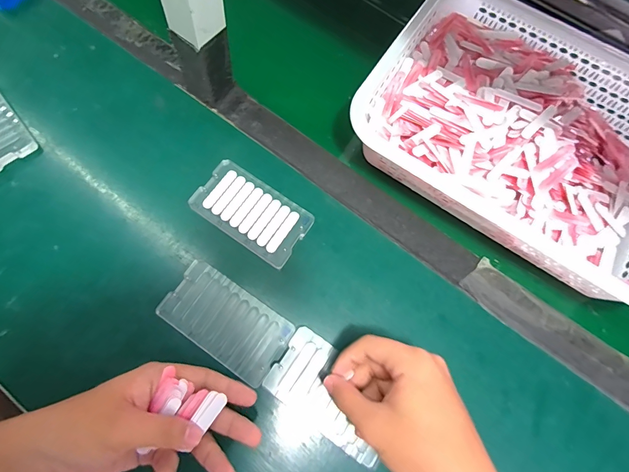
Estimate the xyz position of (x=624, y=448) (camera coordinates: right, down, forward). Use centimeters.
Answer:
(29.1, 20.0, 37.3)

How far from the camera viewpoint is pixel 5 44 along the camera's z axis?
42.2 centimetres

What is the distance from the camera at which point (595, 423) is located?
375 millimetres

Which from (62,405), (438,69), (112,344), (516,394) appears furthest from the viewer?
(438,69)

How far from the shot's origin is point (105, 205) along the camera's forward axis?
0.37 m

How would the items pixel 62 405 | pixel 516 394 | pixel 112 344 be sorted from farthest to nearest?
pixel 516 394 → pixel 112 344 → pixel 62 405

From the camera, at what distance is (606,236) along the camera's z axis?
0.43m

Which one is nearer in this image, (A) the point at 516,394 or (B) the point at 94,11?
(A) the point at 516,394

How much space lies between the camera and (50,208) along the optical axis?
367mm

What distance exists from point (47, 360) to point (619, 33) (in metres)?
0.83

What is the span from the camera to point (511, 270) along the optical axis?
421 mm

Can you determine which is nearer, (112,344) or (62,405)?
(62,405)

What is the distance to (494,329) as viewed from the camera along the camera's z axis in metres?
0.39

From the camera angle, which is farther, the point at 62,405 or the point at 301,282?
the point at 301,282

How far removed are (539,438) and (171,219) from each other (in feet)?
1.38

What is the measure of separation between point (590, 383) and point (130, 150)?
535 millimetres

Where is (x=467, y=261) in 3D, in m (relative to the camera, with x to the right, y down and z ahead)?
(0.162, 0.026, 0.402)

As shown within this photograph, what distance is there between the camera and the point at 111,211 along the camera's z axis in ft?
1.23

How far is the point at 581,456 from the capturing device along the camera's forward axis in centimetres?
36.7

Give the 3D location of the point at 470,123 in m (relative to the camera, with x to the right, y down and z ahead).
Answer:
(0.161, -0.119, 0.385)

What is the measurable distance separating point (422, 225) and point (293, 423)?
0.24 metres

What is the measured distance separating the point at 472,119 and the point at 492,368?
256 mm

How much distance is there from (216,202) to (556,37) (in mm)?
432
